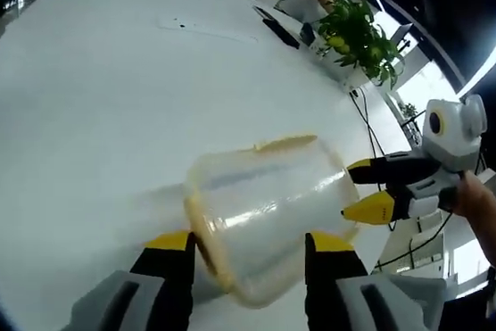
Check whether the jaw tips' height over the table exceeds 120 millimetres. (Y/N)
N
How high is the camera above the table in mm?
It's 174 millimetres up.
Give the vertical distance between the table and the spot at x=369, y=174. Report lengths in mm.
It's 91 millimetres up.
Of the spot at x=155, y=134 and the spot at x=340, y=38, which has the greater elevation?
The spot at x=340, y=38 is higher.
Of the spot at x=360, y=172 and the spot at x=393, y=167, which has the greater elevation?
It's the spot at x=393, y=167.
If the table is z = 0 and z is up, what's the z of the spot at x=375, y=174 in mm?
Its height is 98 millimetres.
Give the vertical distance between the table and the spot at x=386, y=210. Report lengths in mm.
It's 116 millimetres up.
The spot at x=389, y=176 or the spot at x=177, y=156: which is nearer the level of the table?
The spot at x=177, y=156 is lower.
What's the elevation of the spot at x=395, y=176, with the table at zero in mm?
Its height is 117 millimetres.
